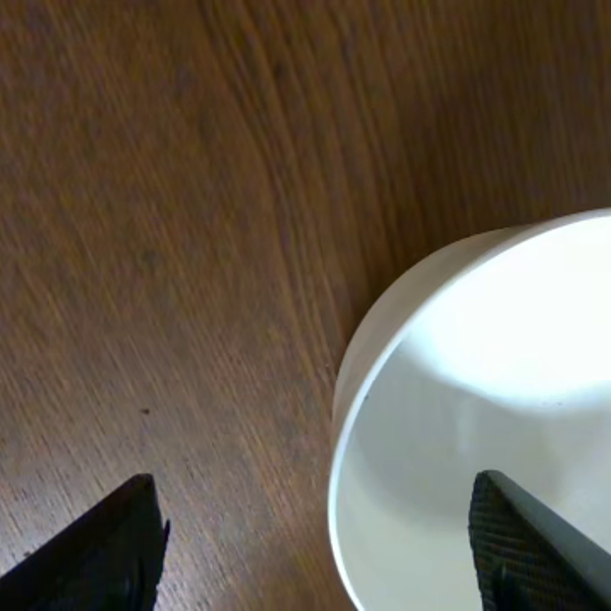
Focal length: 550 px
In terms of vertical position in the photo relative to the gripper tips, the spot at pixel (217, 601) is further down.
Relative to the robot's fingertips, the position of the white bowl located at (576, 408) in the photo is higher.
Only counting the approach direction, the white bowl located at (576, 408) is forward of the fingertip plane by 0.070 metres.
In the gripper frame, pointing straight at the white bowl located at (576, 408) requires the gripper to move down.
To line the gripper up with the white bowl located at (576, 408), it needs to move 0.080 metres right.
